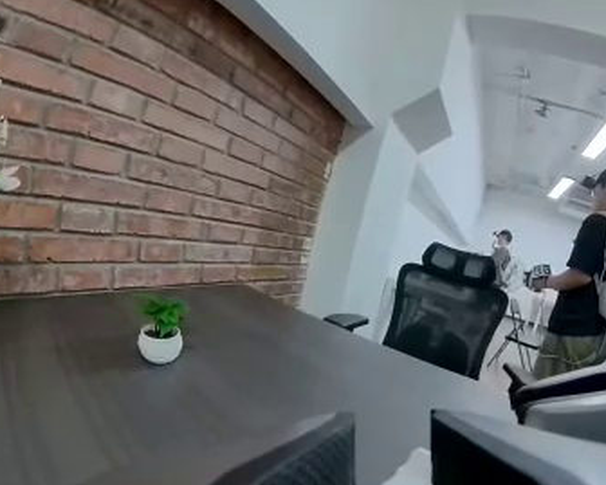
**Question:** closer one? the point at column 592, row 118 / the point at column 174, row 437
**Answer:** The point at column 174, row 437.

**Question:** closer one? the point at column 435, row 341 / the point at column 478, row 404
**Answer:** The point at column 478, row 404.

**Question:** Compute the depth of the point at column 334, row 172 in camera coordinates.
**Answer:** ~110.7cm.

